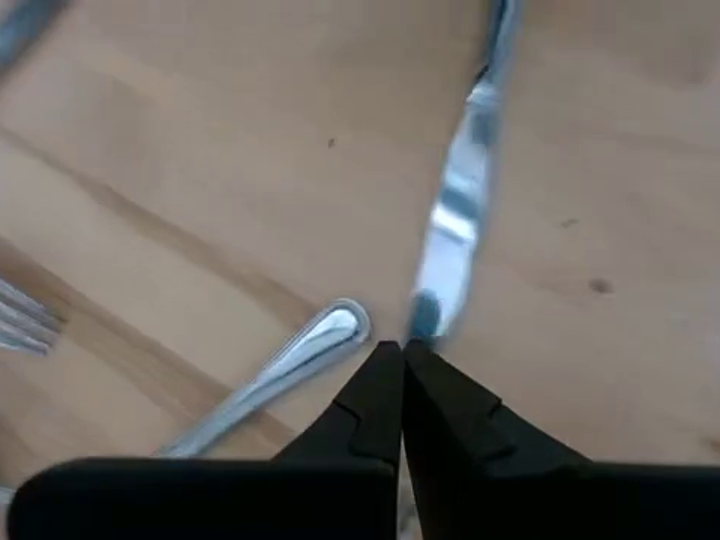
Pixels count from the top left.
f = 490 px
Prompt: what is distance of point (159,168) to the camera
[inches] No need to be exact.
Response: Approx. 9 inches.

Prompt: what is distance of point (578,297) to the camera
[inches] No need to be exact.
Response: Approx. 7 inches.

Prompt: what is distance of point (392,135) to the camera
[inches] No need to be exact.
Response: Approx. 8 inches.

